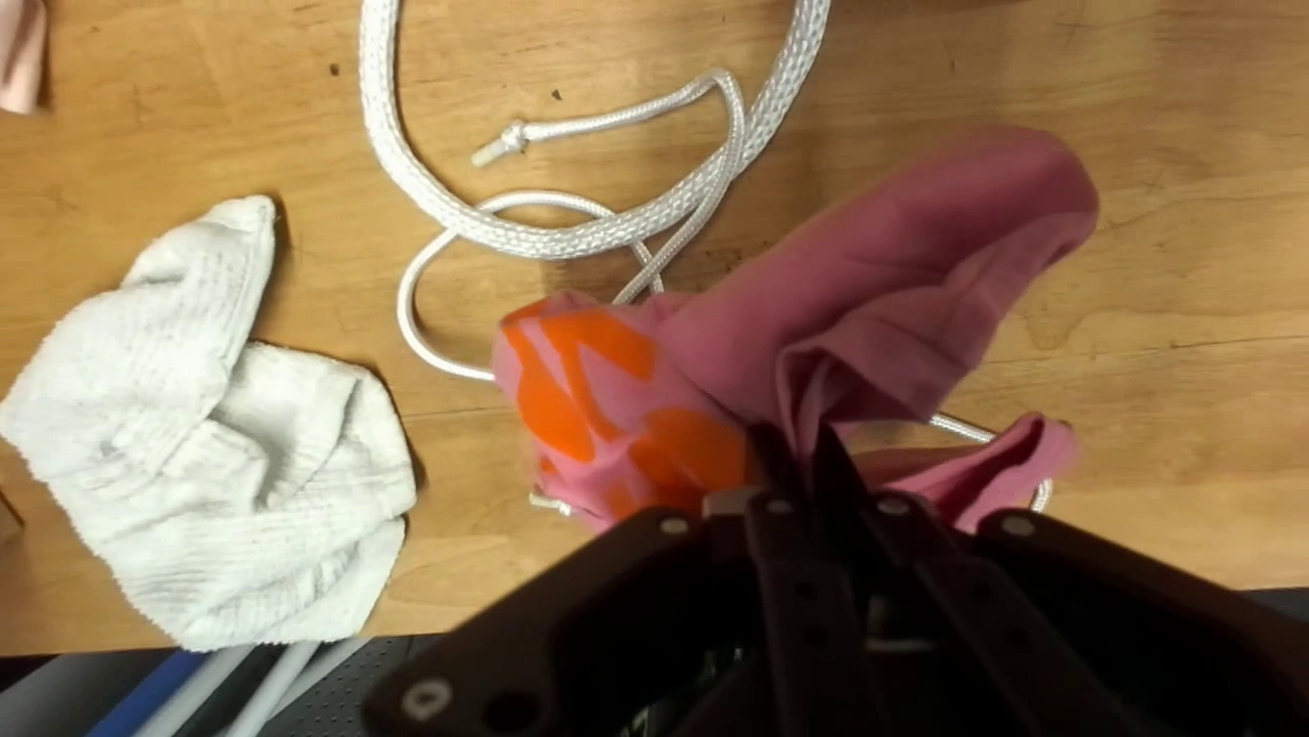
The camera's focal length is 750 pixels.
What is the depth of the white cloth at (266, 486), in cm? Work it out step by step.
Physical size ≈ 21.7 cm
Opposite edges: (115, 291), (366, 615)
Apparent size = sqrt((366 - 115)^2 + (615 - 291)^2) = 410 px
Distance from the camera = focal length * physical size / apparent size = 750 * 21.7 / 410 = 39.7 cm
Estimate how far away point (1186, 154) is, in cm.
30.1
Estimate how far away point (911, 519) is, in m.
0.12
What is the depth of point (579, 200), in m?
0.33
